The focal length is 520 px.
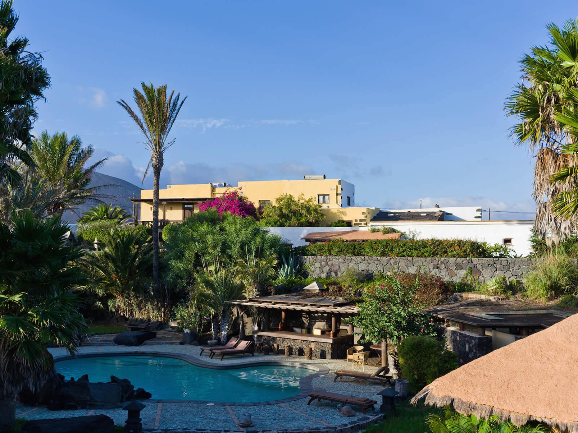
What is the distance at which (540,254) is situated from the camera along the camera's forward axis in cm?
2271

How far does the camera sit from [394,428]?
1153cm

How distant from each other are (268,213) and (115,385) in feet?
84.3

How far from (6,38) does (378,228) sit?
26.8 metres

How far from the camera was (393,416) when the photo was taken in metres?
12.6

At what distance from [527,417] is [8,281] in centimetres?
949

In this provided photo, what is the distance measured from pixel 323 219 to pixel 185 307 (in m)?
19.4

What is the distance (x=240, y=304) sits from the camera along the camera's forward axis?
22.6 metres

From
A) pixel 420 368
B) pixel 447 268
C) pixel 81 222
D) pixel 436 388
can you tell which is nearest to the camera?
pixel 436 388

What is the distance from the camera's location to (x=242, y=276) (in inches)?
986

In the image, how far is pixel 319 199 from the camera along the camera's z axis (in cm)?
4458

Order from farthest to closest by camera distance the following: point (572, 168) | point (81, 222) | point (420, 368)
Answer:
1. point (81, 222)
2. point (420, 368)
3. point (572, 168)

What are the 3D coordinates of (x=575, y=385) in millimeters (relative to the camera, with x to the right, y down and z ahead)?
(3547, 2094, 6425)

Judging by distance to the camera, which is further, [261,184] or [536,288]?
[261,184]

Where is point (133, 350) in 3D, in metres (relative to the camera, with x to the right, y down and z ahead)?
(-6.52, 5.65, 21.60)

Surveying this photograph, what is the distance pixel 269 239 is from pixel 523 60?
17042 mm

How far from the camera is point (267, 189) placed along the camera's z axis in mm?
45544

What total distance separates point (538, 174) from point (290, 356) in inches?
480

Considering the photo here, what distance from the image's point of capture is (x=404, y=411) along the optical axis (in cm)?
1287

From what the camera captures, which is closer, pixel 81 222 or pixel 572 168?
pixel 572 168

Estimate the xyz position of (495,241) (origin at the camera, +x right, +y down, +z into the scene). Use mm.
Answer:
(11836, 1449, 29773)

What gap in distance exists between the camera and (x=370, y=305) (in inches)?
641

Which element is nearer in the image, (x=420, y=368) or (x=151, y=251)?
(x=420, y=368)
